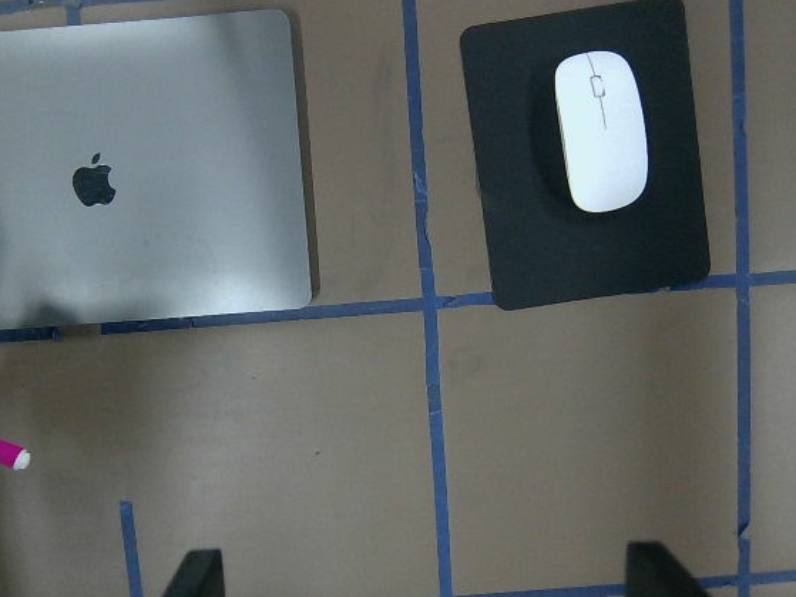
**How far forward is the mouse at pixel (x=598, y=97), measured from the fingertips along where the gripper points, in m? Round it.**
0.32 metres

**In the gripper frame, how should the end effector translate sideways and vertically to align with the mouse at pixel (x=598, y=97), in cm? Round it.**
15 centimetres to the right; 19 centimetres up

